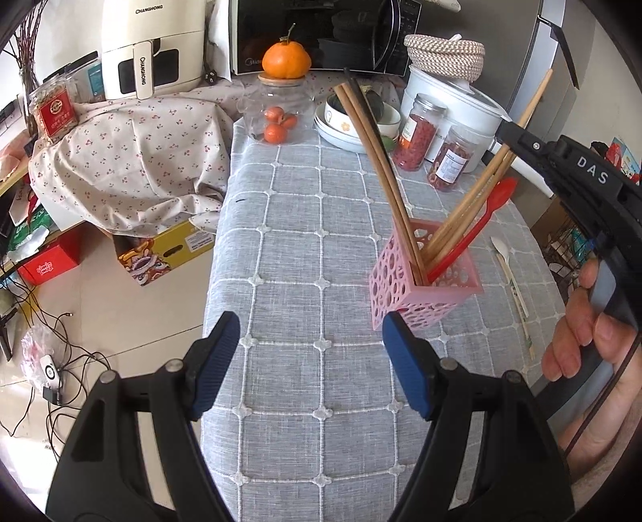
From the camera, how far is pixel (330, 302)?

26.0 cm

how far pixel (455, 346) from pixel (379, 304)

11.7 cm

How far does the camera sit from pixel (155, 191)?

45.1 cm

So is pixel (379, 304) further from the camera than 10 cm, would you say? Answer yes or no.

yes

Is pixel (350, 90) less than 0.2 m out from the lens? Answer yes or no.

yes

